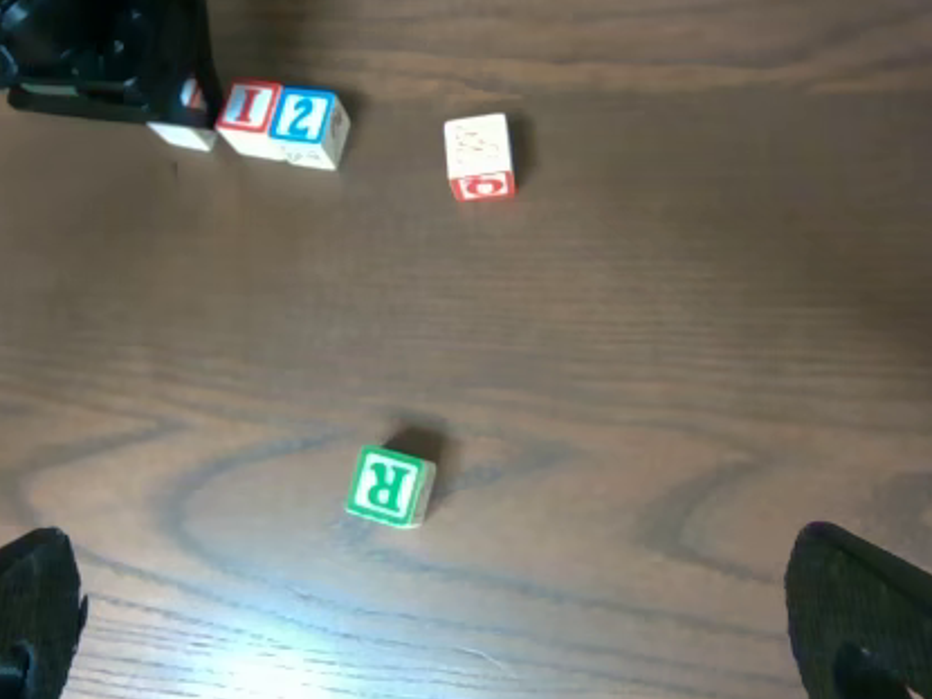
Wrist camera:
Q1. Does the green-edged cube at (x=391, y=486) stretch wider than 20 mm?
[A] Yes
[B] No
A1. A

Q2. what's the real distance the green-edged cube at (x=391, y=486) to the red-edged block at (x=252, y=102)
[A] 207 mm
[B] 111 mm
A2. A

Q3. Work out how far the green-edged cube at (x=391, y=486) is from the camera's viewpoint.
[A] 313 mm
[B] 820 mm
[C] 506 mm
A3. A

